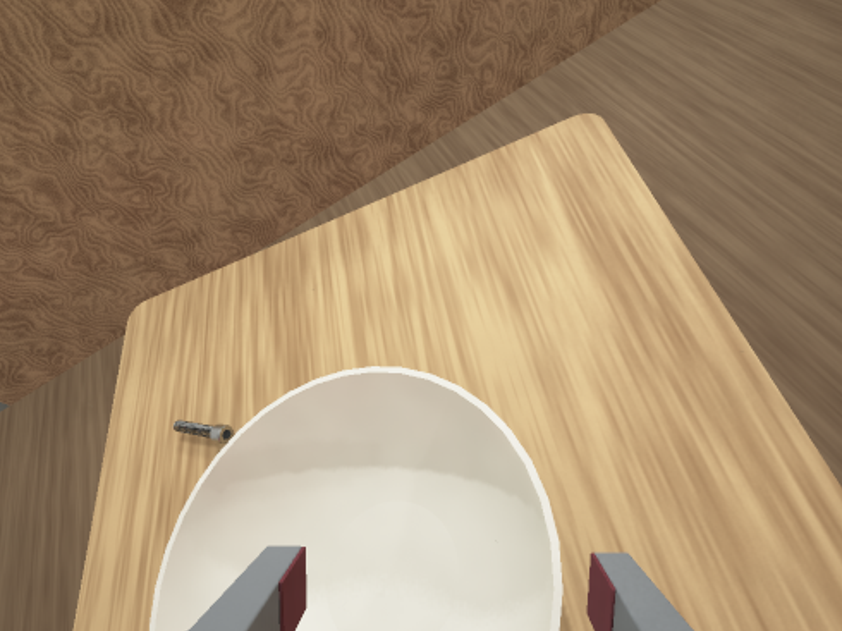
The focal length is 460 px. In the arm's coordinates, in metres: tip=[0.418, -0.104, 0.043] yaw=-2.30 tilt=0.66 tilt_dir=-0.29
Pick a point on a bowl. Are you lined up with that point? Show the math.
Bowl: at (384, 583)
Going straight down, the gripper lands at: (512, 589)
Offset right in the image ~ -0.068 m
Offset up in the image ~ 0.002 m
Image right, in the arm's axes = (cos(yaw), sin(yaw)) = (cos(-2.30), sin(-2.30)) = (-0.666, -0.746)
Image up, in the arm's axes = (-sin(yaw), cos(yaw)) = (0.746, -0.666)
Move = offset right * image right + offset up * image up = -0.068 * (-0.666, -0.746) + 0.002 * (0.746, -0.666) = (0.047, 0.049) m
Goal = tip + move = (0.418, -0.104) + (0.047, 0.049) = (0.465, -0.055) m
Length of the move = sqrt(0.047**2 + 0.049**2) = 0.068 m
Lined up (within 0.02 m)? 0.068 >= 0.02, so no
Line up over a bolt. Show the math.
Bolt: at (201, 430)
Going straight down, the gripper lands at: (512, 589)
Offset right in the image ~ -0.205 m
Offset up in the image ~ 0.093 m
Image right, in the arm's axes = (cos(yaw), sin(yaw)) = (cos(-2.30), sin(-2.30)) = (-0.666, -0.746)
Image up, in the arm's axes = (-sin(yaw), cos(yaw)) = (0.746, -0.666)
Move = offset right * image right + offset up * image up = -0.205 * (-0.666, -0.746) + 0.093 * (0.746, -0.666) = (0.206, 0.091) m
Goal = tip + move = (0.418, -0.104) + (0.206, 0.091) = (0.624, -0.013) m
Length of the move = sqrt(0.206**2 + 0.091**2) = 0.225 m
Lined up before moving (within 0.02 m)? 0.225 >= 0.02, so no
